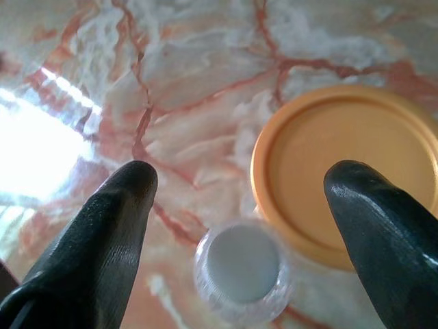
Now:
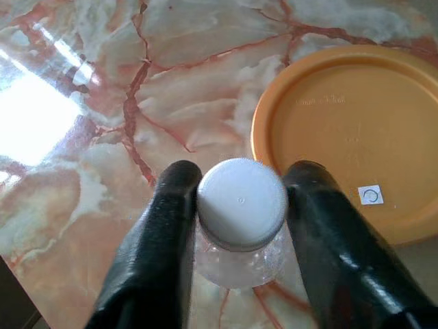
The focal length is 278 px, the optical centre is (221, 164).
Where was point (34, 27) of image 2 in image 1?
[44, 84]
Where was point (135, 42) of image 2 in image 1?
[137, 90]
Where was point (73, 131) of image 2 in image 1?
[88, 178]
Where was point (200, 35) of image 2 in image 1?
[196, 77]
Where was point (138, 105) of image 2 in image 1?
[145, 149]
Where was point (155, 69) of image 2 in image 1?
[157, 113]
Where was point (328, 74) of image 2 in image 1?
[315, 112]
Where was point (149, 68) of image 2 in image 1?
[152, 112]
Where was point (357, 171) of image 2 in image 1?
hidden
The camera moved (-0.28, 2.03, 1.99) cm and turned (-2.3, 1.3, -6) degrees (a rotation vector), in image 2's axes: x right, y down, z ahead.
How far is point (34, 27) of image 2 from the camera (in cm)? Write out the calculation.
Same point in image 1: (44, 84)
Lens distortion: small
Corrected for the turn = (44, 84) rotated by (2.3, -1.3, 6) degrees = (43, 51)
Disparity in y = 51 - 27 = 24 px
Pixels from centre = 51 - 164 = -113 px
Depth = (focal length · move down - pixels from centre · move ahead) / disparity = (278 · 2.03 - (-113) · 1.99) / 24 = (564.34 - (-224.87)) / 24 = 789.21 / 24 = 32.9 cm
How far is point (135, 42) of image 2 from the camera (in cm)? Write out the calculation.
Same point in image 1: (137, 90)
Lens distortion: small
Corrected for the turn = (137, 90) rotated by (2.3, -1.3, 6) degrees = (138, 68)
Disparity in y = 68 - 42 = 26 px
Pixels from centre = 68 - 164 = -96 px
Depth = (focal length · move down - pixels from centre · move ahead) / disparity = (278 · 2.03 - (-96) · 1.99) / 26 = (564.34 - (-191.04)) / 26 = 755.38 / 26 = 29.1 cm
